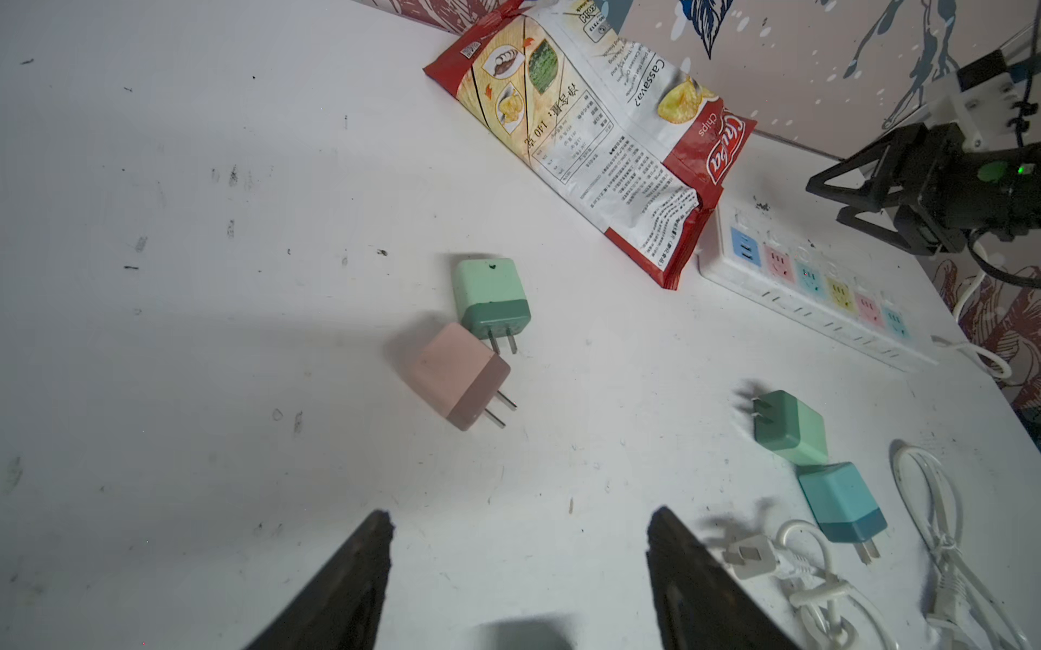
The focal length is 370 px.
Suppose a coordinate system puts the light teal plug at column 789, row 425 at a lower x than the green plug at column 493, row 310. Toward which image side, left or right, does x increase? Left.
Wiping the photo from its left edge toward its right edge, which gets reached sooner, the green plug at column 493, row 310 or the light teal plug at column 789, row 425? The green plug.
